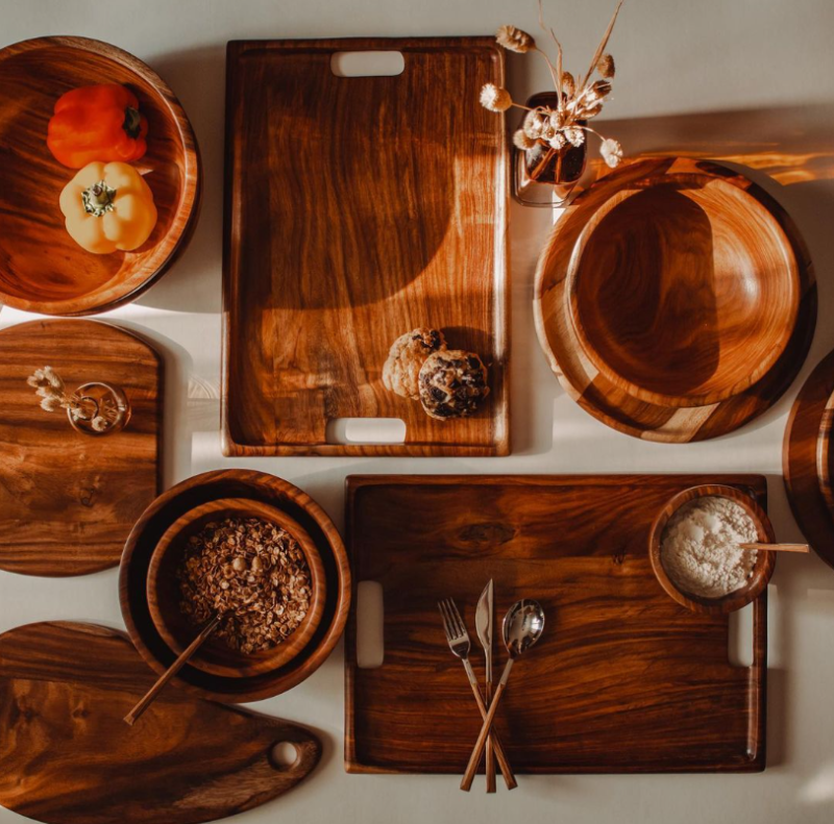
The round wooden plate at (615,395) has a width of 28.5 centimetres.
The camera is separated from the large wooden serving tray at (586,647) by 106.3 centimetres.
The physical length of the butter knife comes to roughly 21.4 centimetres.
